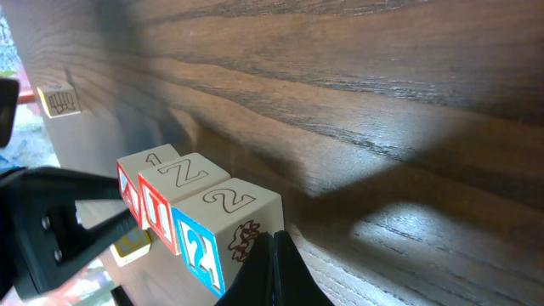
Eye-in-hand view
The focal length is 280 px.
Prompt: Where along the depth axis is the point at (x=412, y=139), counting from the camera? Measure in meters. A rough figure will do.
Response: approximately 0.06 meters

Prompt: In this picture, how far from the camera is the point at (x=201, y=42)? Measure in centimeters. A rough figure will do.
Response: approximately 11 centimeters

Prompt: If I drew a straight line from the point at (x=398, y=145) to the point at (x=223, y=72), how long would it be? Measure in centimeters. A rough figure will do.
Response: approximately 7 centimeters

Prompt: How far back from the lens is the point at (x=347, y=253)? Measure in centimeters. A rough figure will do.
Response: approximately 9 centimeters

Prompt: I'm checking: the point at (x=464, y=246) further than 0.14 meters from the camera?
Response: no

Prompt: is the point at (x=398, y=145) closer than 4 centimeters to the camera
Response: no

